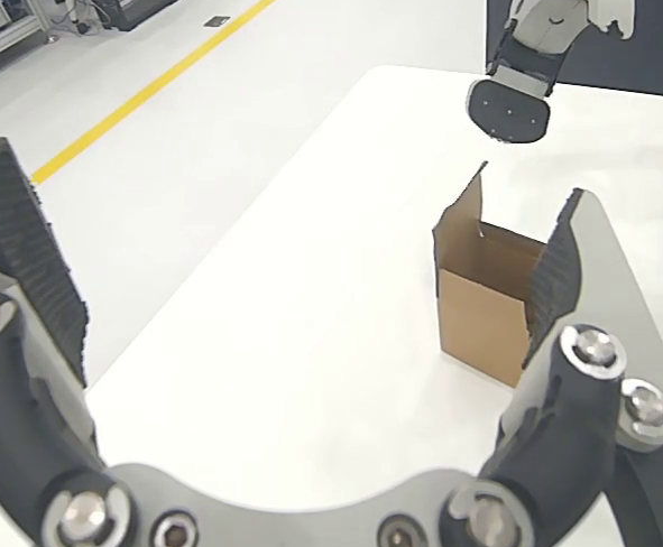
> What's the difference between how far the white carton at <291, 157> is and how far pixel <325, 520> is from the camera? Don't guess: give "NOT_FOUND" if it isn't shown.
NOT_FOUND
> Give the pixel coordinates of the carton. Don't guess: give "NOT_FOUND" if it isn't shown.
<486, 299>
> I want to know how far pixel <121, 138> is from the camera.
206.2 cm
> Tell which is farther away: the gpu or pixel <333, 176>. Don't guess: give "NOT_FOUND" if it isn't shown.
NOT_FOUND
> Estimate how far from the lens pixel <371, 86> is.
83.8 cm
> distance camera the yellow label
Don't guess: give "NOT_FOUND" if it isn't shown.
NOT_FOUND
